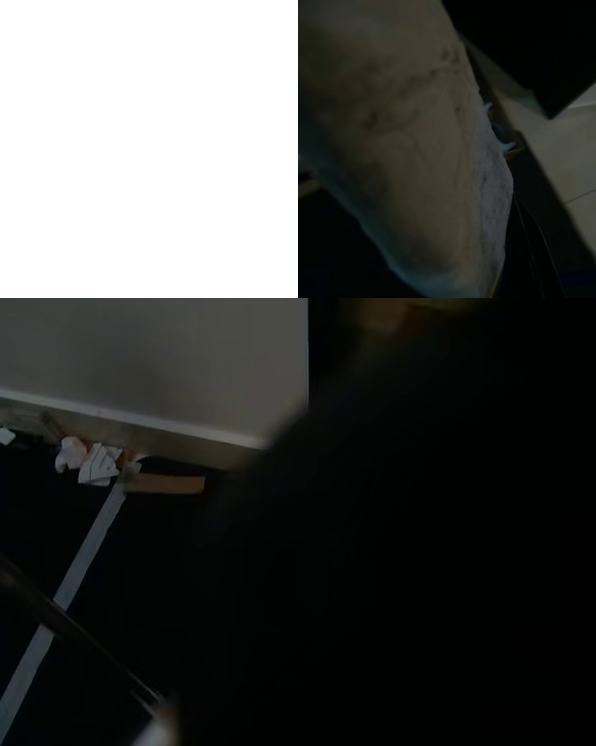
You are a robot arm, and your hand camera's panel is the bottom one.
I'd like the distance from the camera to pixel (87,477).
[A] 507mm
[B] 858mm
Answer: B
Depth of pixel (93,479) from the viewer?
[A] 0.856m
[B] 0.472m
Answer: A
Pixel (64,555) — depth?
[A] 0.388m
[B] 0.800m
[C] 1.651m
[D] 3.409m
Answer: B
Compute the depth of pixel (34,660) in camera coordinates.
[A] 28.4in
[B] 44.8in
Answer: A
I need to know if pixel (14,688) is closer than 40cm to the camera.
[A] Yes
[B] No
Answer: B
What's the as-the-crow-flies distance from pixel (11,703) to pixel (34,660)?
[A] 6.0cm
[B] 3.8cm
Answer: A
